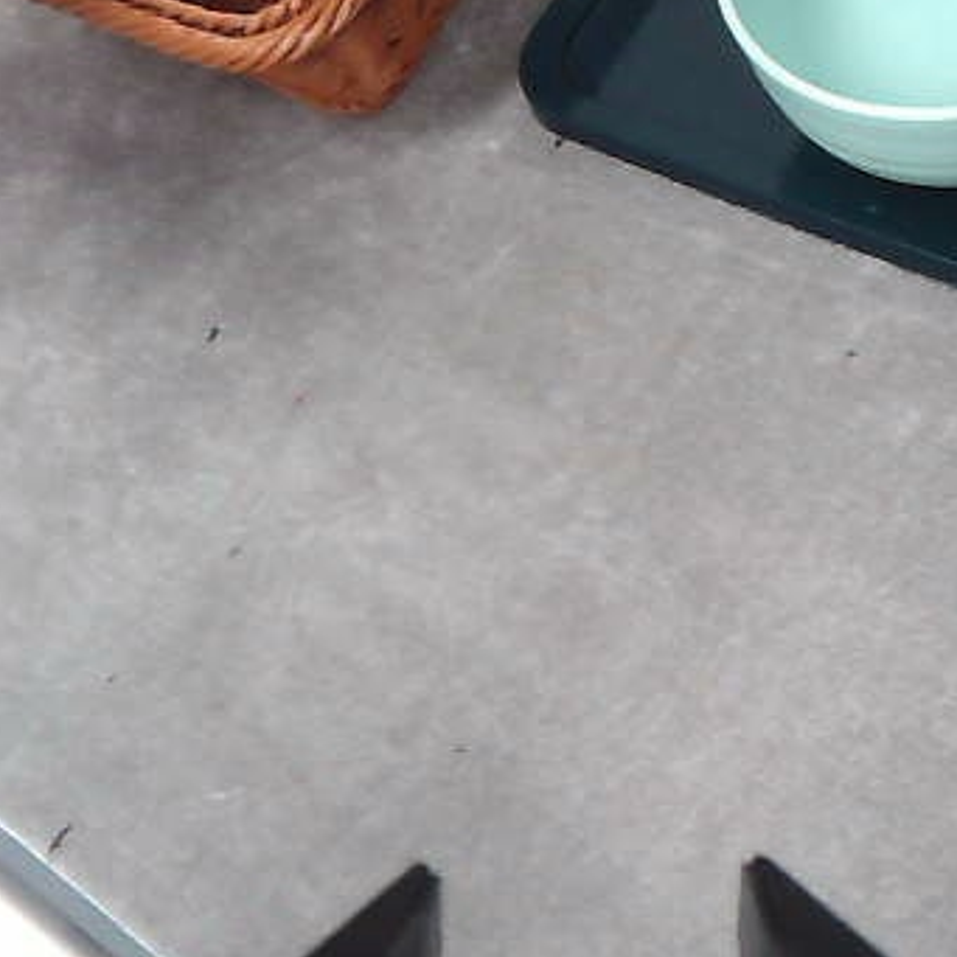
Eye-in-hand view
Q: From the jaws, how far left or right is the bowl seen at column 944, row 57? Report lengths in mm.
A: 98 millimeters to the right.
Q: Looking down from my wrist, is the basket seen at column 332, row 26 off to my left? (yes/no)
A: Yes.
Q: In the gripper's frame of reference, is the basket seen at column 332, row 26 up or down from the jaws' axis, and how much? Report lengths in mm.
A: 92 millimeters up.
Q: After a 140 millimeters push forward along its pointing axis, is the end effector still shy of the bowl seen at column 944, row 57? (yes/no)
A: Yes.
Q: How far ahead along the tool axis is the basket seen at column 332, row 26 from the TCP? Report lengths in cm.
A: 27.4 centimeters.
